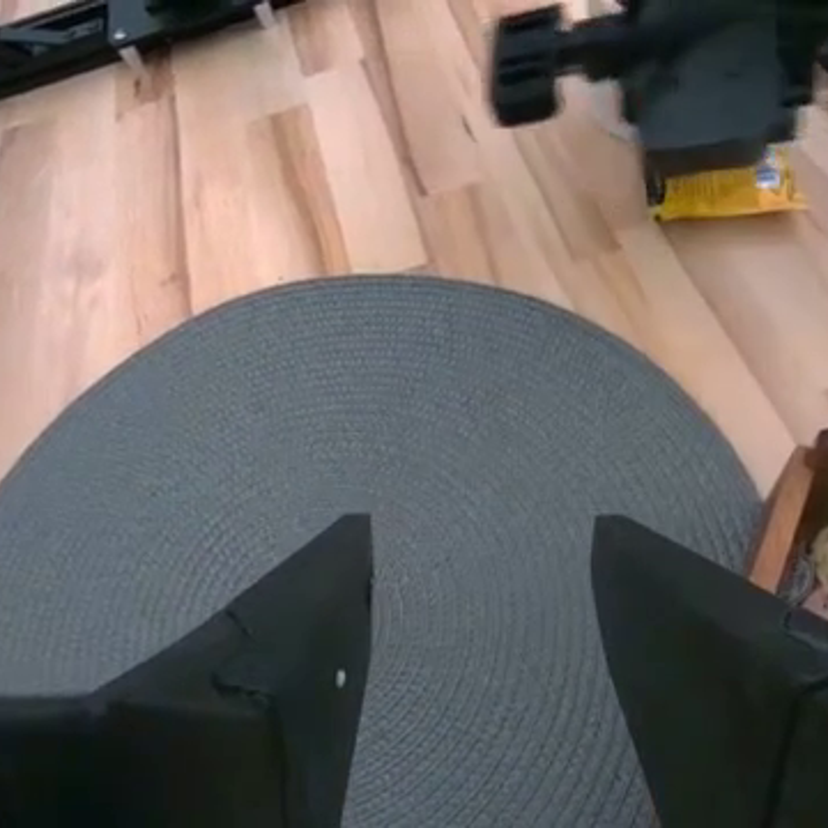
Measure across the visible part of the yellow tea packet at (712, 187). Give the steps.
Actual size: about 6.9 cm
Opposite edges: (661, 194), (793, 177)
Size in pixels = sqrt((793 - 661)^2 + (194 - 177)^2) = 133 px
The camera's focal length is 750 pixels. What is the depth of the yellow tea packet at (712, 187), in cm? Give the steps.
Depth = focal length * actual size / size in pixels = 750 * 6.9 / 133 = 38.9 cm
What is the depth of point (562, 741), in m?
0.27
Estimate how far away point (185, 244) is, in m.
0.45
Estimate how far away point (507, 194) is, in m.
0.42
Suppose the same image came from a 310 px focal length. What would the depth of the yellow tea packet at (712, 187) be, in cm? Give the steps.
Depth = focal length * actual size / size in pixels = 310 * 6.9 / 133 = 16.1 cm
